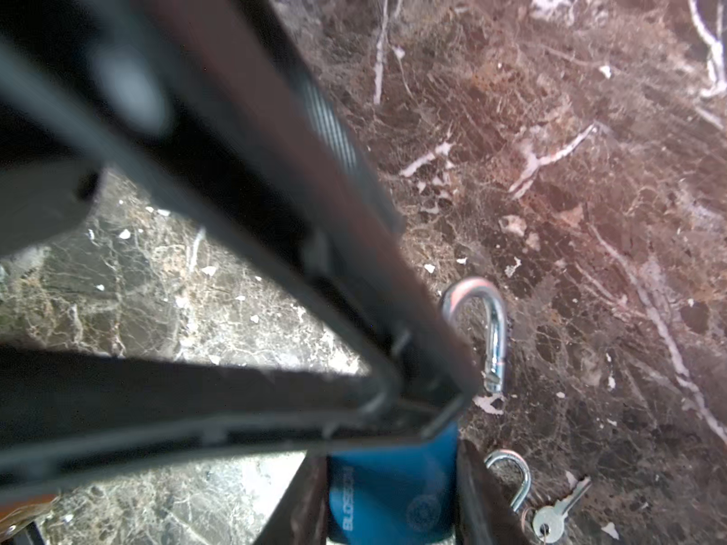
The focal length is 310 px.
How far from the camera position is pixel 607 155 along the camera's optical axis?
18.6cm

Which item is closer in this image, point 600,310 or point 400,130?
point 600,310

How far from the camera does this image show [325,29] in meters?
0.239

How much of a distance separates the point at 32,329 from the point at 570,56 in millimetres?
404

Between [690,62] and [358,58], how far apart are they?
0.736 feet

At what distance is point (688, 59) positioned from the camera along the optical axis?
0.626 ft

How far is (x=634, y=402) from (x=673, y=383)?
24mm

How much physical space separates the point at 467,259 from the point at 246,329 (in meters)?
0.145

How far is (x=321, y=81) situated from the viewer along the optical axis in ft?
0.749

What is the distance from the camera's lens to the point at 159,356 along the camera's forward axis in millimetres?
204

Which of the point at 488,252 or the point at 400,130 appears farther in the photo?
the point at 400,130

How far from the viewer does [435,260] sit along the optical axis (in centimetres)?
18.9

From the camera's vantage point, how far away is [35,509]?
0.183 metres

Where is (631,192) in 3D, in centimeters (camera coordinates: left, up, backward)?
(-16.8, 4.7, -17.9)

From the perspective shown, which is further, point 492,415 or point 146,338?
point 146,338

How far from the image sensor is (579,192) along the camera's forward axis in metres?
0.184

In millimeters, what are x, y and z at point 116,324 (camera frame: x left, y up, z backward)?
(161, -32, -214)
